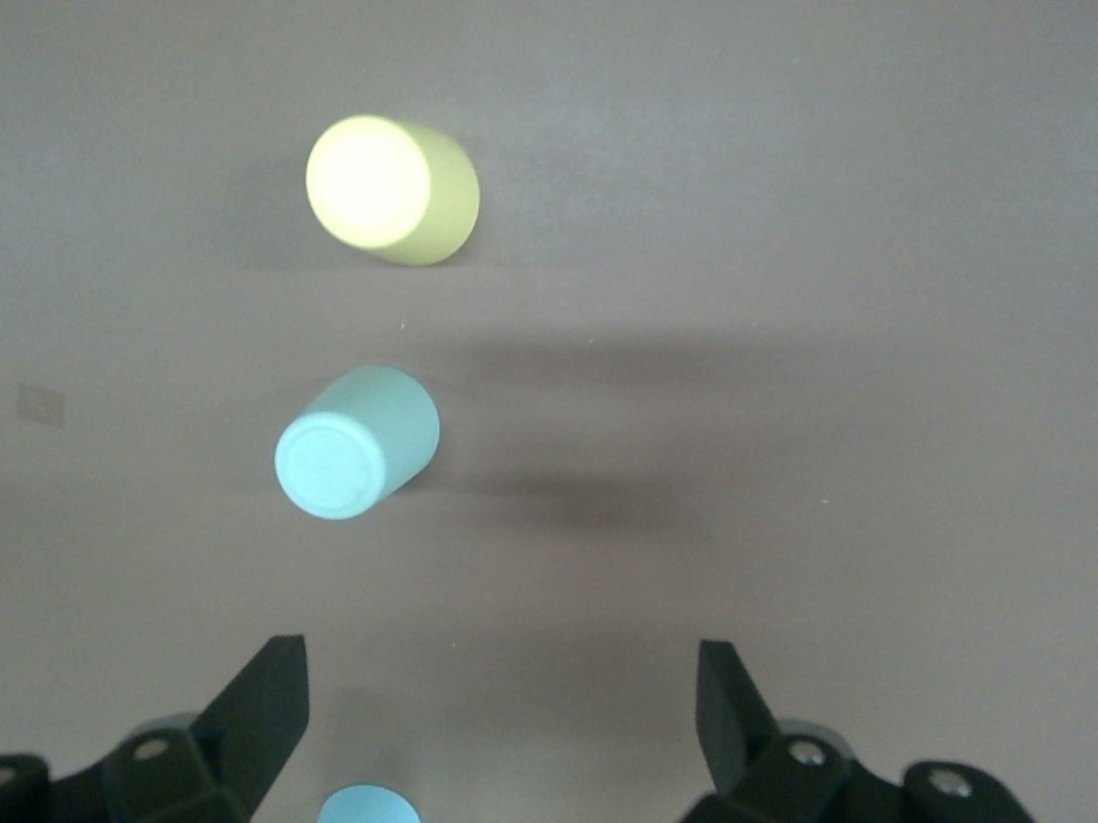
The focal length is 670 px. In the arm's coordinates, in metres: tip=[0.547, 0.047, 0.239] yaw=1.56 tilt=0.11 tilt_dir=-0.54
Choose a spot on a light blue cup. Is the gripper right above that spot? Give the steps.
Light blue cup: pixel (364, 438)
Going straight down, the gripper lands at: (554, 427)
Gap right in the image ≈ -0.088 m
Gap up in the image ≈ 0.014 m
Image right, in the arm's axes = (cos(yaw), sin(yaw)) = (cos(1.56), sin(1.56)) = (0.011, 1.000)
Image up, in the arm's axes = (-sin(yaw), cos(yaw)) = (-1.000, 0.011)
Move = gap right × image right + gap up × image up = -0.088 × (0.011, 1.000) + 0.014 × (-1.000, 0.011) = (-0.015, -0.088) m
New position = tip + move = (0.547, 0.047) + (-0.015, -0.088) = (0.532, -0.041) m
Length of the move = √((-0.015)² + (-0.088)²) = 0.089 m
Lined up (within 0.02 m)? 0.089 ≥ 0.02, so no
